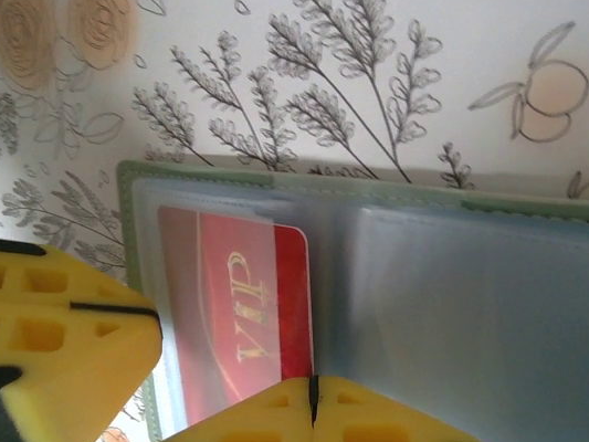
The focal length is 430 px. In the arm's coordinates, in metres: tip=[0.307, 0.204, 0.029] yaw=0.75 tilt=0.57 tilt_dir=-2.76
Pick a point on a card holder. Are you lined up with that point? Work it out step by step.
Card holder: at (496, 313)
Spot straight below the gripper: (341, 368)
Error right in the picture ~ 0.033 m
Error up in the picture ~ 0.021 m
Picture right, in the arm's axes = (cos(yaw), sin(yaw)) = (cos(0.75), sin(0.75)) = (0.732, 0.682)
Picture up, in the arm's axes = (-sin(yaw), cos(yaw)) = (-0.682, 0.732)
Move = error right * picture right + error up * picture up = 0.033 * (0.732, 0.682) + 0.021 * (-0.682, 0.732) = (0.010, 0.038) m
New position = tip + move = (0.307, 0.204) + (0.010, 0.038) = (0.317, 0.242) m
Distance to move = sqrt(0.010**2 + 0.038**2) = 0.039 m
Lined up (within 0.02 m)? 0.039 >= 0.02, so no
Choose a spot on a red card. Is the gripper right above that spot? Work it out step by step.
Red card: at (235, 271)
Spot straight below the gripper: (341, 368)
Error right in the picture ~ -0.030 m
Error up in the picture ~ 0.020 m
Picture right, in the arm's axes = (cos(yaw), sin(yaw)) = (cos(0.75), sin(0.75)) = (0.732, 0.682)
Picture up, in the arm's axes = (-sin(yaw), cos(yaw)) = (-0.682, 0.732)
Move = error right * picture right + error up * picture up = -0.030 * (0.732, 0.682) + 0.020 * (-0.682, 0.732) = (-0.036, -0.006) m
New position = tip + move = (0.307, 0.204) + (-0.036, -0.006) = (0.271, 0.198) m
Distance to move = sqrt((-0.036)**2 + (-0.006)**2) = 0.036 m
Lined up (within 0.02 m)? 0.036 >= 0.02, so no
